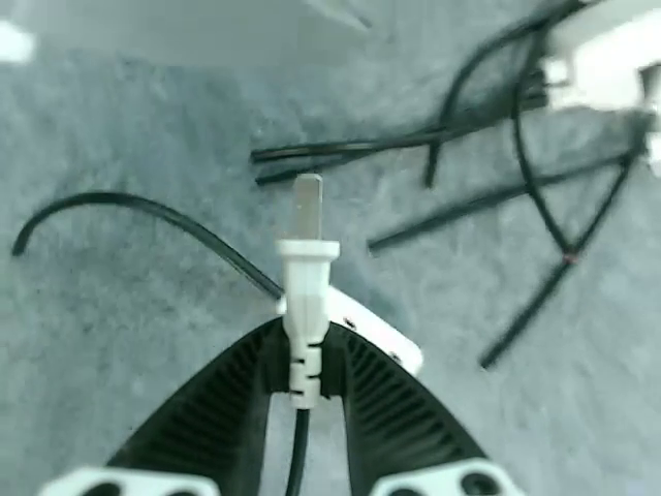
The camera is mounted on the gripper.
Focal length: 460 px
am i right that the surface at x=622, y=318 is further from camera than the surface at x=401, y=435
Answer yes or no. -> Yes
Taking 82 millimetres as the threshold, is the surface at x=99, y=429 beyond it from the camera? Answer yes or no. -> Yes
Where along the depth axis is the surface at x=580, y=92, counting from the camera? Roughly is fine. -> 194 millimetres
